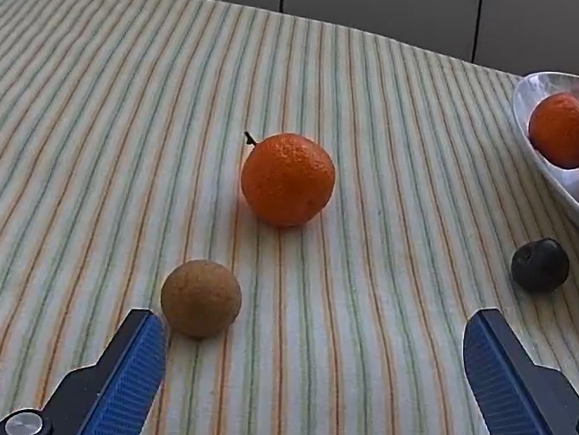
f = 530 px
Question: Which way does the brown round fruit @ column 201, row 298 need to move, left or right, to be horizontally centred in the photo?
Answer: Right.

Question: Along the camera's axes, how far is it from the mandarin @ column 287, row 180 to the brown round fruit @ column 201, row 298 in each of left/right, up/down and forward/back? I need it in cm.
Answer: Left: 2.5 centimeters; down: 3.6 centimeters; back: 3.9 centimeters.

Question: Does the brown round fruit @ column 201, row 298 measure under 1 centimeter across?
Answer: No.

